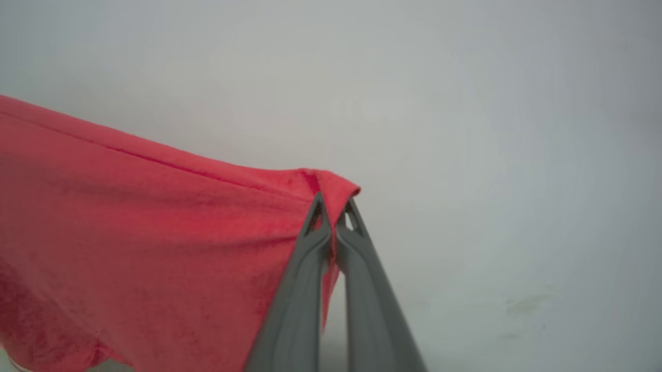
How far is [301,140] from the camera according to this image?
13.76 inches

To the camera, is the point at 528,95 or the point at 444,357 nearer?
the point at 528,95

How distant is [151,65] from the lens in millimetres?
315

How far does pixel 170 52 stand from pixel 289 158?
0.199 meters

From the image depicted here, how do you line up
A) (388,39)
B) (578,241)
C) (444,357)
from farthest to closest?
(444,357)
(578,241)
(388,39)

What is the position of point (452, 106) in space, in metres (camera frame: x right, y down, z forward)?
(0.161, -0.101, 0.329)

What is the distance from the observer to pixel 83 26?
298mm

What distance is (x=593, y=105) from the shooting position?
1.078 ft

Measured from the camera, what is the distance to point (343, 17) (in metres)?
0.302

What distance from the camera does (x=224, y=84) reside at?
32.3 centimetres

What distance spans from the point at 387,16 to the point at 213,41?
21.3 cm

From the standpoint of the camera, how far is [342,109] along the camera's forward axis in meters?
0.332

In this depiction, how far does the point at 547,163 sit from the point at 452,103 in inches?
6.80

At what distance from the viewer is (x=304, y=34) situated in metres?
0.305

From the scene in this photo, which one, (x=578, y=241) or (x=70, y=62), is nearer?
(x=70, y=62)

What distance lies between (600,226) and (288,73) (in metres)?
0.544

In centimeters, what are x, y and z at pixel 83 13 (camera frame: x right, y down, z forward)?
(-31.4, -21.7, 29.9)
